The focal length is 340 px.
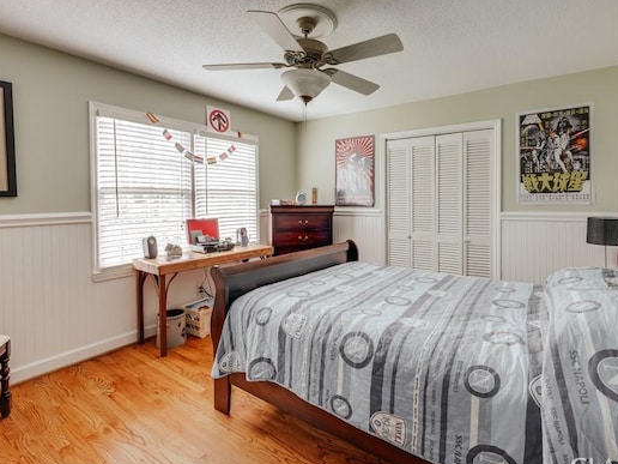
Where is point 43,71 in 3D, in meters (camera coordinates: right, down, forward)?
(-2.00, -1.22, 2.74)

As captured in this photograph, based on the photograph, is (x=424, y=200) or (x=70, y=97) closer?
(x=70, y=97)

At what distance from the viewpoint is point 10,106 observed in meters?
2.58

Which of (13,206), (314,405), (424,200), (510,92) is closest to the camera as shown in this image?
(314,405)

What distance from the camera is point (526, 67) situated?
2.87 metres

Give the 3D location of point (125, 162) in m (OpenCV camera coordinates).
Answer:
(-1.65, -0.64, 3.23)

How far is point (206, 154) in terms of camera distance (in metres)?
3.90

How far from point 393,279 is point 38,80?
305 centimetres

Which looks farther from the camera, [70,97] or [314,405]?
[70,97]

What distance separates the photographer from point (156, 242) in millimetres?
3316

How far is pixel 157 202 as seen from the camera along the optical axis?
11.5ft

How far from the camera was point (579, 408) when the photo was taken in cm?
99

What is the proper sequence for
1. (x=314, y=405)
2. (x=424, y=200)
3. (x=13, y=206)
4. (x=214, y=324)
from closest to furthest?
(x=314, y=405), (x=214, y=324), (x=13, y=206), (x=424, y=200)

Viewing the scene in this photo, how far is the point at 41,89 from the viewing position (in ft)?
8.96

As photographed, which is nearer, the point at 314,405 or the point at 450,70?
the point at 314,405

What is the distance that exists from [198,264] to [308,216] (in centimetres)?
154

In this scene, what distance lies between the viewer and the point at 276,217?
4.15m

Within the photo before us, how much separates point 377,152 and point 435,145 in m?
0.74

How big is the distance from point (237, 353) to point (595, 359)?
1663mm

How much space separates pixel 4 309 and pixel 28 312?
5.6 inches

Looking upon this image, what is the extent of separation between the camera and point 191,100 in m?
3.73

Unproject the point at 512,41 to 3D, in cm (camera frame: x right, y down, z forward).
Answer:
(153, -143, 239)

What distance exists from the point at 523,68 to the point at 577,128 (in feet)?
2.55
